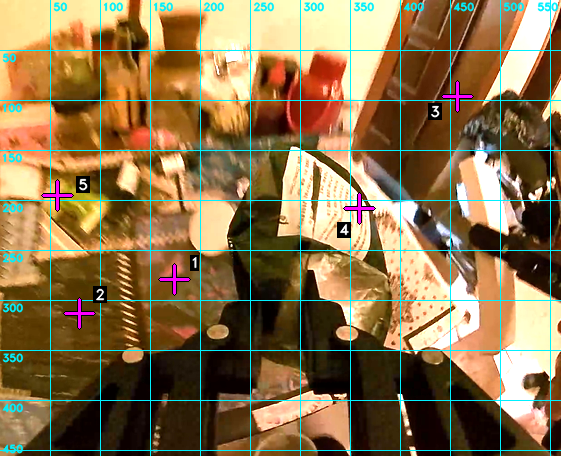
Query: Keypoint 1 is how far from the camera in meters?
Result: 0.32 meters
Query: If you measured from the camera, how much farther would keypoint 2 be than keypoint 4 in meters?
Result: 0.10 meters
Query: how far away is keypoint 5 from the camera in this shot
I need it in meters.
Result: 0.30 meters
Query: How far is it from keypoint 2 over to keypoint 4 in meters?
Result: 0.30 meters
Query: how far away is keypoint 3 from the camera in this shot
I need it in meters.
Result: 1.22 meters
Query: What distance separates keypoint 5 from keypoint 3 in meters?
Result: 1.76 meters
